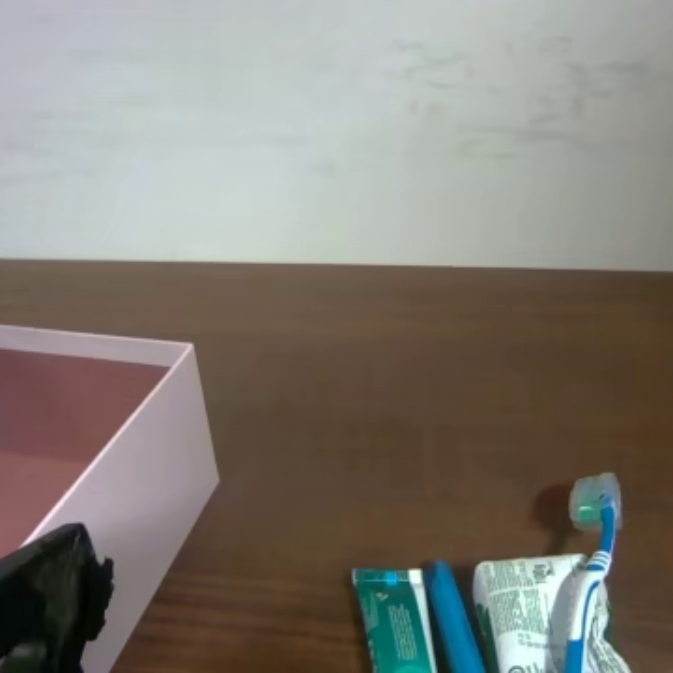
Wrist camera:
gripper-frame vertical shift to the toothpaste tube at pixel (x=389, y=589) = 0.15 m down.
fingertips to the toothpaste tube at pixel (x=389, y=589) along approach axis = 0.13 m.
